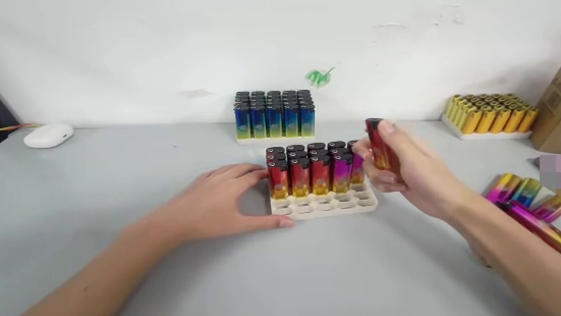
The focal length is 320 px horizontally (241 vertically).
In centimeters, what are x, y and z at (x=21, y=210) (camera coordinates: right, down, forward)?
(-31.8, 8.1, 44.7)

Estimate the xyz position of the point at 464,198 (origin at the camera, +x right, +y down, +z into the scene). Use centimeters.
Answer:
(14.8, 4.3, 25.9)

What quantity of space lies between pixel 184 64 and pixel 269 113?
0.17 m

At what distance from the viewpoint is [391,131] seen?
0.27 metres

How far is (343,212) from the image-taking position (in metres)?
0.37

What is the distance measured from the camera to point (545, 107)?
438 millimetres

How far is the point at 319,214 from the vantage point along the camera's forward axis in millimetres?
366

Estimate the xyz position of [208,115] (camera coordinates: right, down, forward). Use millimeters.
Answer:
(-119, -96, 548)

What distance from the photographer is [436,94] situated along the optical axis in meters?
0.49

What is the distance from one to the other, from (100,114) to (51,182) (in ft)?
0.54

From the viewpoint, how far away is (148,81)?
0.50 m

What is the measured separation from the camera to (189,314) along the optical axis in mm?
285

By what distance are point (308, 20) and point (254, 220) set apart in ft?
1.12

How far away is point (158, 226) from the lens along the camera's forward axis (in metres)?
0.30

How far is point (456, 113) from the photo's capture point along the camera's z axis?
486 millimetres
